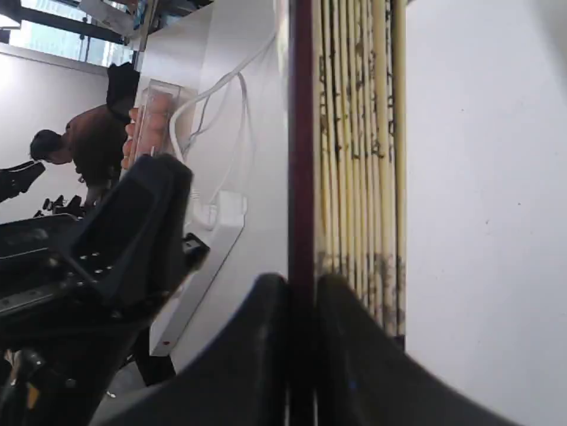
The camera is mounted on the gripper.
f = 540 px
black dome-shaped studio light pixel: can't see any black dome-shaped studio light
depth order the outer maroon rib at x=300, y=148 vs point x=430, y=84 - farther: point x=430, y=84
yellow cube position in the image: yellow cube not visible
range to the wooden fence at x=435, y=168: not in the image
